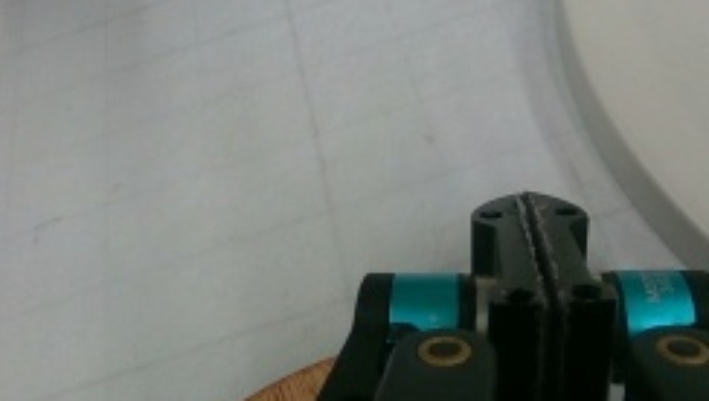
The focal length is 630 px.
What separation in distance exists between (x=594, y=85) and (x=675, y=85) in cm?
1.4

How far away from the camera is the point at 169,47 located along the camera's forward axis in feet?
0.547

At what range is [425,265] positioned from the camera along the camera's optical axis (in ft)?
0.379

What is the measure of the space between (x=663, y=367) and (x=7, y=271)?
135mm

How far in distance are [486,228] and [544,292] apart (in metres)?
0.019

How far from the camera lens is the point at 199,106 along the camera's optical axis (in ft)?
0.504

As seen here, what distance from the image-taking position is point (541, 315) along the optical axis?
0.067 m

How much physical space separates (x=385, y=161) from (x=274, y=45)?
4.6cm

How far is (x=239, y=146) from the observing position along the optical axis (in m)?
0.144

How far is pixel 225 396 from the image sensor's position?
115mm

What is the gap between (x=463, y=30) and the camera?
0.465ft

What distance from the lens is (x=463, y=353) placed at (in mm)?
64

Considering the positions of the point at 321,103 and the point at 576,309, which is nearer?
the point at 576,309

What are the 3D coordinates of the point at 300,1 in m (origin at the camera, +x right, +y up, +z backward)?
(-0.012, 0.049, -0.162)

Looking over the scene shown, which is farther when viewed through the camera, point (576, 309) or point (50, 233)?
point (50, 233)

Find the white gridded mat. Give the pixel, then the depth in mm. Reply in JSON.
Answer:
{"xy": [132, 140], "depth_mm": 154}

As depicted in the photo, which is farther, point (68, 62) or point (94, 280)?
point (68, 62)

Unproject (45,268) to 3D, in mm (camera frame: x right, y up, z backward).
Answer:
(-63, -14, -143)
